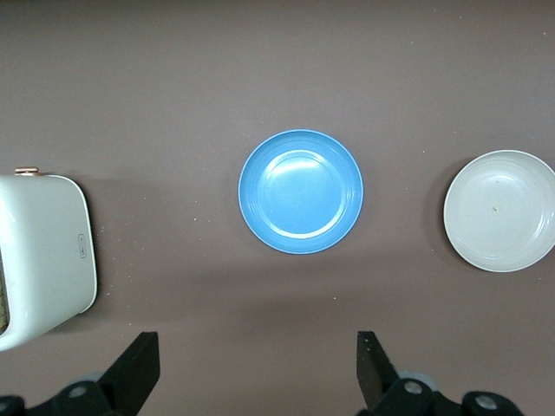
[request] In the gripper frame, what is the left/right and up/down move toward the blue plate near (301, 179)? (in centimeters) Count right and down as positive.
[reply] (4.4, -8.0)
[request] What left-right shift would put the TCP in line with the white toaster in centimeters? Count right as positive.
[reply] -29.9
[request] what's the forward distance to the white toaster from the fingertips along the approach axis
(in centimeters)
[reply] 27.4
